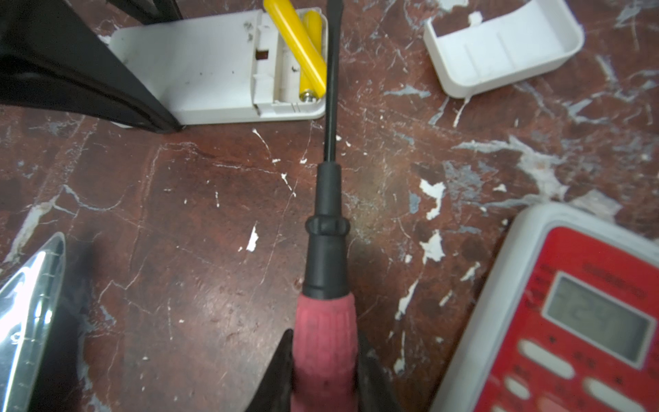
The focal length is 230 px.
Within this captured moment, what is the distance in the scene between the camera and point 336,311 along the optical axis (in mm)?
75

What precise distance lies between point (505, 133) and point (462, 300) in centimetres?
7.3

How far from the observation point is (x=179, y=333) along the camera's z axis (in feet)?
0.365

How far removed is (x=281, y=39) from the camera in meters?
0.116

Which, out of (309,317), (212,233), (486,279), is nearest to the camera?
(309,317)

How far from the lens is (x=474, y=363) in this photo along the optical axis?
0.254 ft

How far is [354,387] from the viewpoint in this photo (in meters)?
0.074

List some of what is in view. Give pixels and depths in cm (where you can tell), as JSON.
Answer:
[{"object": "screwdriver", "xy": [326, 214]}, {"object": "cover", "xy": [499, 46], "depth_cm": 11.1}, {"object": "red remote", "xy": [570, 321], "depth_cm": 7.4}]

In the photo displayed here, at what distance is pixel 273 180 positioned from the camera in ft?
0.389

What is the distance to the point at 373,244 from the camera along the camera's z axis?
0.105m

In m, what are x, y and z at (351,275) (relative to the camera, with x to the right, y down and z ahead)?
(0.014, 0.028, 0.104)

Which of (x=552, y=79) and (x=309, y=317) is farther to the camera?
(x=552, y=79)

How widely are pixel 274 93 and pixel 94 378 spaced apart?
15.7 centimetres

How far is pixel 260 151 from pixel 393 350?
107 millimetres

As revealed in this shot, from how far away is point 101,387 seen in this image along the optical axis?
112 millimetres

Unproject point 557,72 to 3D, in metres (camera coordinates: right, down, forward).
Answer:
(0.109, -0.058, 0.107)

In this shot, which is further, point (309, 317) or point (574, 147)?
point (574, 147)

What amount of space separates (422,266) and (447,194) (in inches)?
1.27
